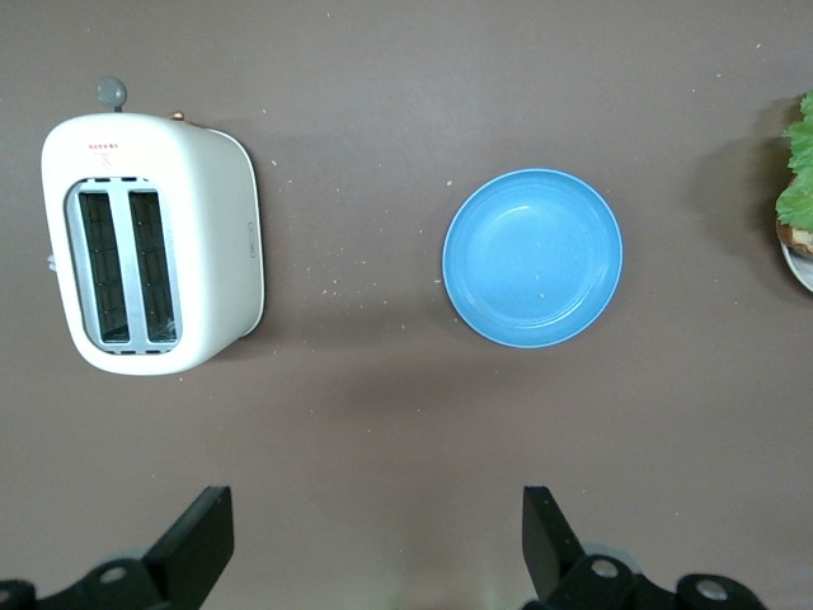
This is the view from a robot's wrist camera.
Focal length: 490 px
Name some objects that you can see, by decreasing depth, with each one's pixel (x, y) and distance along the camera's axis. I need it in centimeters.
blue plate: [532, 258]; 55.8 cm
white toaster: [153, 221]; 43.9 cm

